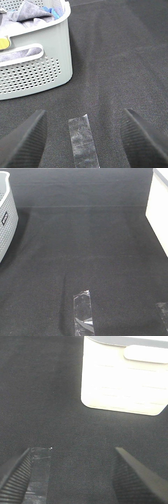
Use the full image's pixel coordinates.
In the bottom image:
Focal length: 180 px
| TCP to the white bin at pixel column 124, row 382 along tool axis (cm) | 27.7 |
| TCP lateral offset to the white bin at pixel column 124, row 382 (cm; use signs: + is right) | +12.0 |
